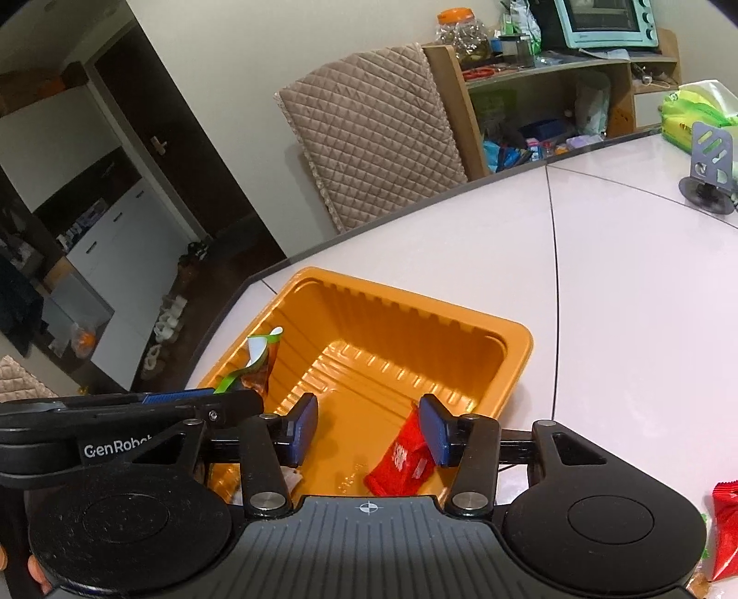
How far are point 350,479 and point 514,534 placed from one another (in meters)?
0.204

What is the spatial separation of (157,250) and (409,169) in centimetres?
215.0

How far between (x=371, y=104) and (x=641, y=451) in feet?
3.143

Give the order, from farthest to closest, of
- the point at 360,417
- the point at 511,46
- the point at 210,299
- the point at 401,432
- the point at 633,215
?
the point at 210,299
the point at 511,46
the point at 633,215
the point at 360,417
the point at 401,432

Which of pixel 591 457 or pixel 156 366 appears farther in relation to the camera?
pixel 156 366

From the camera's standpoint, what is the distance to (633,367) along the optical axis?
0.642 ft

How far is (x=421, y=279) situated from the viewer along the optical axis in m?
0.344

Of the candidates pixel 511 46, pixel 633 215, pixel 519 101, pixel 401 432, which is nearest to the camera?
pixel 401 432

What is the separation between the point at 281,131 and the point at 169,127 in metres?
1.881

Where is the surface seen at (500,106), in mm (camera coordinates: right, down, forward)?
(482, -768, 1014)

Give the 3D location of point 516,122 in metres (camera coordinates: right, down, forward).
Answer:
(0.540, -0.706, 1.017)

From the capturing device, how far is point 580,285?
0.857ft

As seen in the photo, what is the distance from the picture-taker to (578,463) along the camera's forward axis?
6.9cm

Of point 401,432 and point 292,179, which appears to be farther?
point 292,179

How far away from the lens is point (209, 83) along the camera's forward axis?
86.9 cm

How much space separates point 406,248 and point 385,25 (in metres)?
0.946

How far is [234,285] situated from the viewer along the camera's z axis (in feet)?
6.896

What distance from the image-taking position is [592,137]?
30.43 inches

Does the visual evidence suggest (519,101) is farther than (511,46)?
Yes

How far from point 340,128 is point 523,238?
729 millimetres

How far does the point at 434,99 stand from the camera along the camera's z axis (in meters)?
0.807

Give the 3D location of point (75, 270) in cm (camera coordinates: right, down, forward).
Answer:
(-167.4, -27.2, 144.1)

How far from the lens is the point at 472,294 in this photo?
0.305 m
